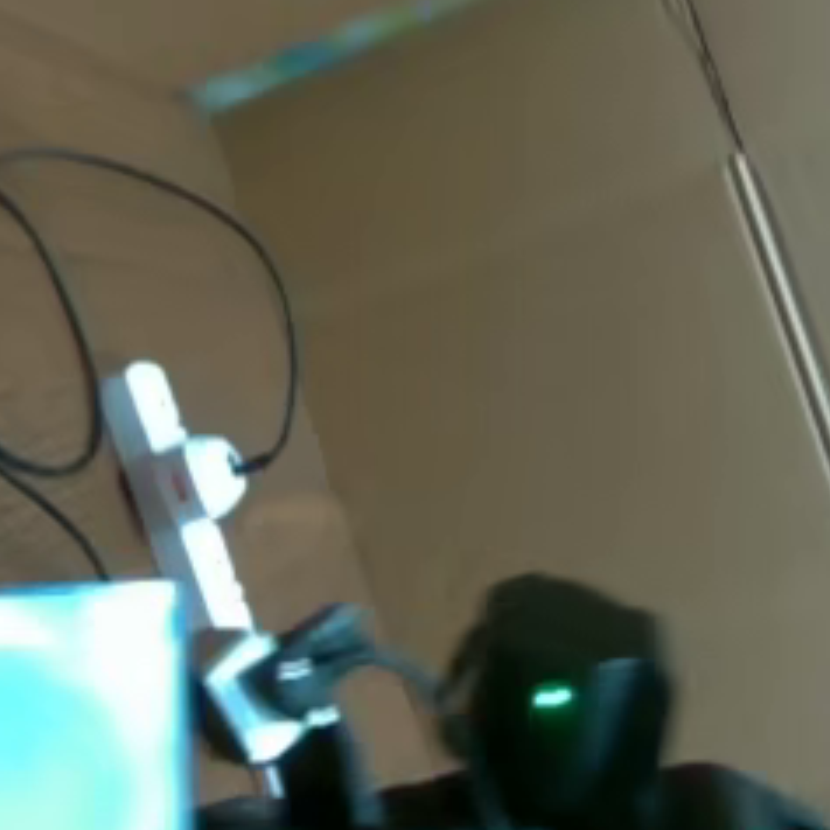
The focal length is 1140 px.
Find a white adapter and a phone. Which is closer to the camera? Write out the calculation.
White adapter: at (183, 467), depth ≈ 68.4 cm
Phone: at (64, 653), depth ≈ 33.2 cm
Comparison: 33.2 < 68.4
Closer to the camera: phone
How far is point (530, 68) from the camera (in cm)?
102.7
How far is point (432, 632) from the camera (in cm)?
108.7
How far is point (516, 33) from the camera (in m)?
1.030
